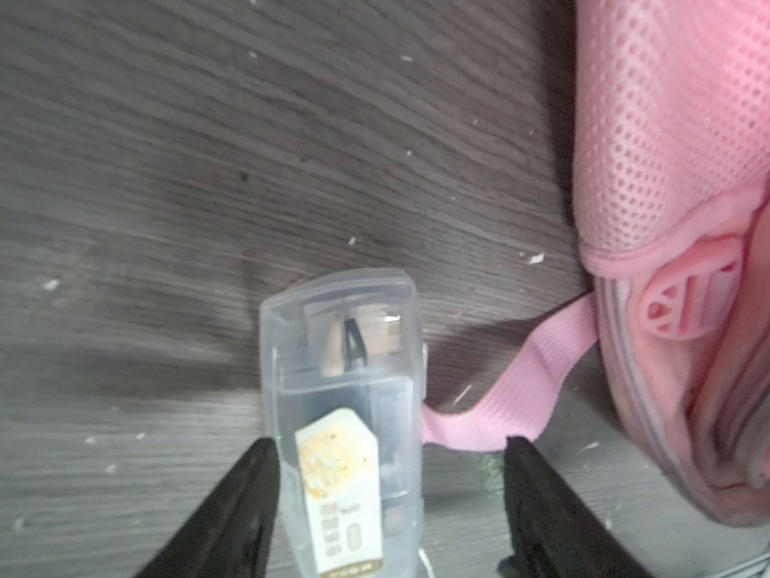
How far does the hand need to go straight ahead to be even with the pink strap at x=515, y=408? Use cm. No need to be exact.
Something like 4cm.
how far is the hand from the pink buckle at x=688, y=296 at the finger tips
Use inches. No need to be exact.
The fingertips are 5in from the pink buckle at x=688, y=296.
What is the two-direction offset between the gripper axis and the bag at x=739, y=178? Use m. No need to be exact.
The sideways and vertical offset from the gripper's axis to the bag at x=739, y=178 is 0.11m to the right and 0.06m up.
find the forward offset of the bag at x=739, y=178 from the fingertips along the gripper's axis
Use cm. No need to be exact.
Around 4cm to go.
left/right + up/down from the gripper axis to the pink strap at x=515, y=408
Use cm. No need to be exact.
In the gripper's own frame, pointing the fingers straight at the pink strap at x=515, y=408 calls for a shift of 5cm to the right and 2cm down.
